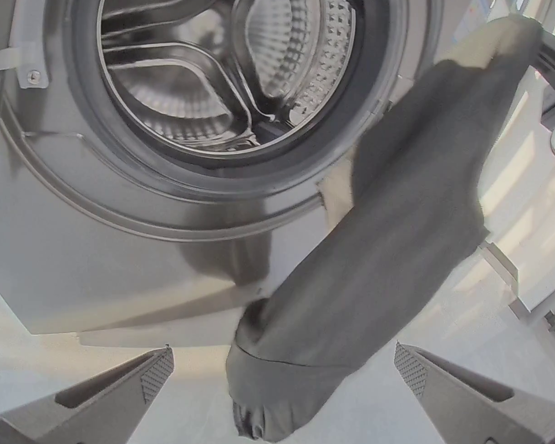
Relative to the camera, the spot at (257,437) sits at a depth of 31 cm.
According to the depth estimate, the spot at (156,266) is 29 cm from the camera.
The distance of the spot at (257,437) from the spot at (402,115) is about 48 cm.
